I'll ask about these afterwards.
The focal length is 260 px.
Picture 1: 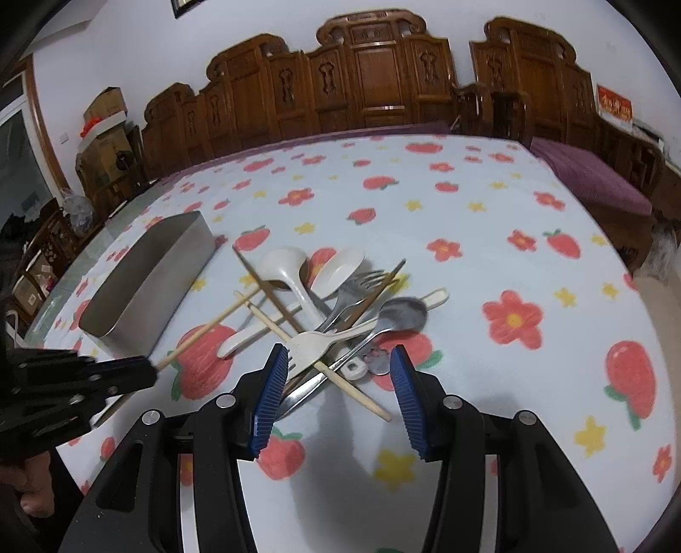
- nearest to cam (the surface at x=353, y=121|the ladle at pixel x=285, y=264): the ladle at pixel x=285, y=264
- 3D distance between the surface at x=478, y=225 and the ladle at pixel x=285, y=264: 21.0 cm
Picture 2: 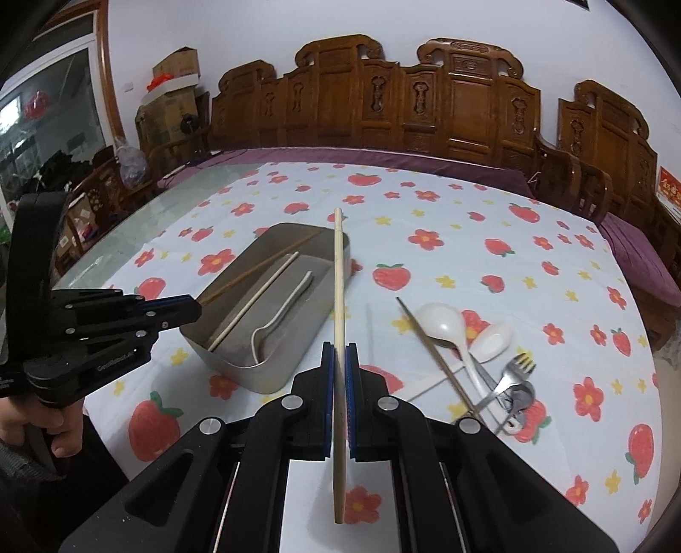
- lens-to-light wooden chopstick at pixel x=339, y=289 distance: 14.3 cm
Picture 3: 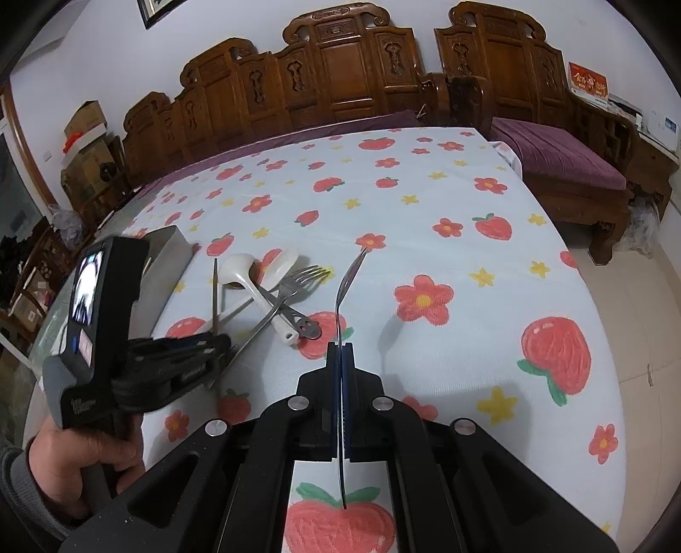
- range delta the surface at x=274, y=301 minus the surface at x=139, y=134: -97.0 cm
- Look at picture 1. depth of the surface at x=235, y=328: 22.1 cm
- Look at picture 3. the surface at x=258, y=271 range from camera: 30.7 cm
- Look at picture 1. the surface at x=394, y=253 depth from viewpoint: 24.9 cm
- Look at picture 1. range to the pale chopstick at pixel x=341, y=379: 15.9 cm
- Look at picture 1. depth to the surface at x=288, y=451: 14.0 cm
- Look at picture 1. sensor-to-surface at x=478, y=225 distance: 25.7 cm
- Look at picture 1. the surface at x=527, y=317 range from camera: 17.0 cm
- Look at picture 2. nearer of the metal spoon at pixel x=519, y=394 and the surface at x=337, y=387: the surface at x=337, y=387
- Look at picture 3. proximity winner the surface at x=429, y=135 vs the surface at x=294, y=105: the surface at x=429, y=135
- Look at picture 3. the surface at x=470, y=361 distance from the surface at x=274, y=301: 19.5 cm
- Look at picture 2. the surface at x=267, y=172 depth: 70.8 cm
